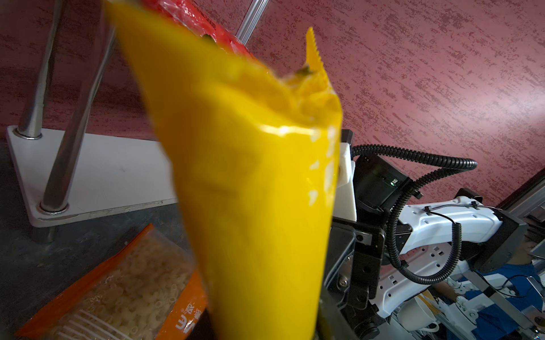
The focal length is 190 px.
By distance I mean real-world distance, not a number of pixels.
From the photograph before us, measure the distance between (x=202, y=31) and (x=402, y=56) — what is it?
68.4 cm

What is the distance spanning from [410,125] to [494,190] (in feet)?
1.01

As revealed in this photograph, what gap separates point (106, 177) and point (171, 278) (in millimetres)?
212

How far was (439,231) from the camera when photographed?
28.6 centimetres

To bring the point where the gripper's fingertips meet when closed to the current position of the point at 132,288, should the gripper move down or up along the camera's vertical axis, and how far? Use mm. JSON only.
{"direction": "down", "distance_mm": 113}

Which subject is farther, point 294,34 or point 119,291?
point 294,34

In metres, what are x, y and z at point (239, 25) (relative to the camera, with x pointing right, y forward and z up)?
(-0.112, 0.695, 0.487)

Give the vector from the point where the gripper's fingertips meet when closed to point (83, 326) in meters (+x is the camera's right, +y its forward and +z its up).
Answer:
(-0.222, 0.133, -0.125)

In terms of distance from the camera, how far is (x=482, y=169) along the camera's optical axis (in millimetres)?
594

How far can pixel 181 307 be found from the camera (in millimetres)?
296

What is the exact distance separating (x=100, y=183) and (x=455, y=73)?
93.8 centimetres

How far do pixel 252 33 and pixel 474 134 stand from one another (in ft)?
2.64

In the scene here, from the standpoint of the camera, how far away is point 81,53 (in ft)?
1.26

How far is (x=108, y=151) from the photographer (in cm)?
40.3

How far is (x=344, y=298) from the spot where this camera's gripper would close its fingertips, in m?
0.11

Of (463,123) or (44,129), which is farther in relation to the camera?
(463,123)

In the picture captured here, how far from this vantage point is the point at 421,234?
0.28 m

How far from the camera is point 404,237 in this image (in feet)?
0.86

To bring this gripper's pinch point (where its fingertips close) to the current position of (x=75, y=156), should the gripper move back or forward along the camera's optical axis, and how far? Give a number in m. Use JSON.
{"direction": "forward", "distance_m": 0.144}

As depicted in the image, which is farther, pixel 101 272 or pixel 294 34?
pixel 294 34

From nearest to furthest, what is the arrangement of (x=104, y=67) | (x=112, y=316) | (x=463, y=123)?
(x=104, y=67), (x=112, y=316), (x=463, y=123)

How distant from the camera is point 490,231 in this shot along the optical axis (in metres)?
0.30

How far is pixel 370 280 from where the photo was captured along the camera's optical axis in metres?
0.18

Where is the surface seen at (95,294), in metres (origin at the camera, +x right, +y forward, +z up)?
(-0.232, 0.253, -0.156)

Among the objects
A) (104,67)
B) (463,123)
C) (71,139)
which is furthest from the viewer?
(463,123)

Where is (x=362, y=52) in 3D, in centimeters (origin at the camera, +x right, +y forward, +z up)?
(30.7, 63.6, 36.1)

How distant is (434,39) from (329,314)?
0.81m
